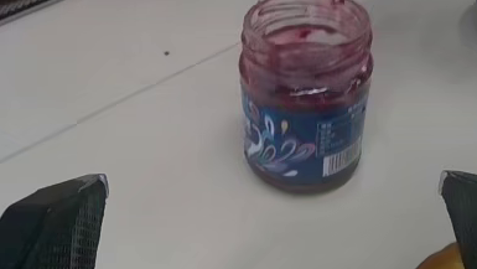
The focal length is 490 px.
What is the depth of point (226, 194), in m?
0.236
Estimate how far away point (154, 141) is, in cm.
26.6
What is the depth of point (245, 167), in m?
0.247
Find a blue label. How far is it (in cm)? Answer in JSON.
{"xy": [302, 149], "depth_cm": 21.0}
